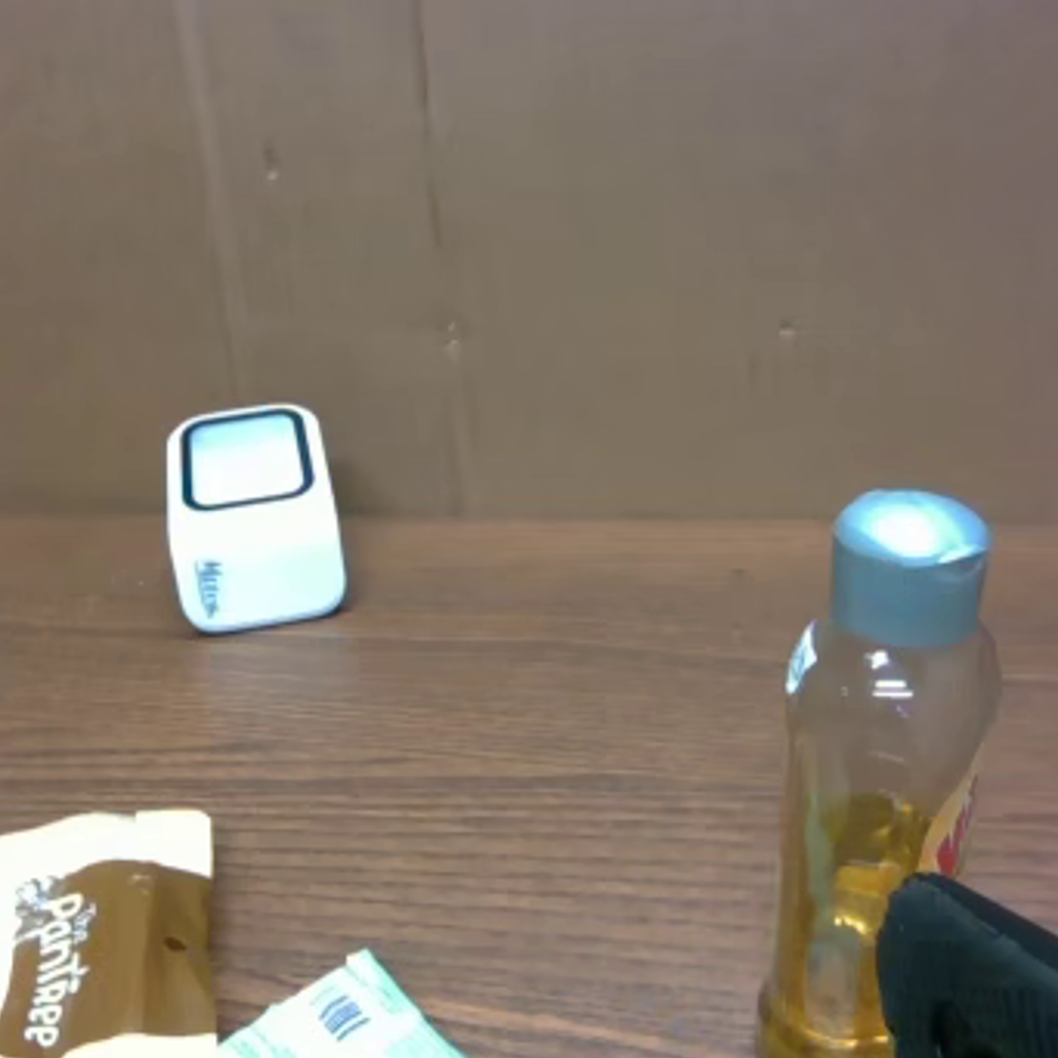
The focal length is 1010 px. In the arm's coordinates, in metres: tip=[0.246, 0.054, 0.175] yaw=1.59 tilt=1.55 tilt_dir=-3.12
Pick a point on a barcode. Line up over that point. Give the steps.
Barcode: at (341, 1019)
Spot straight below the gripper: below the picture
Error right in the picture ≈ -0.035 m
Error up in the picture ≈ 0.130 m
Picture right, in the arm's axes = (cos(yaw), sin(yaw)) = (cos(1.59), sin(1.59)) = (-0.019, 1.000)
Picture up, in the arm's axes = (-sin(yaw), cos(yaw)) = (-1.000, -0.019)
Move = error right · picture right + error up · picture up = -0.035 · (-0.019, 1.000) + 0.130 · (-1.000, -0.019) = (-0.129, -0.037) m
Target = tip + move = (0.246, 0.054) + (-0.129, -0.037) = (0.117, 0.017) m
Length of the move = √((-0.129)² + (-0.037)²) = 0.134 m
Lined up before moving (within 0.02 m)? 0.134 ≥ 0.02, so no
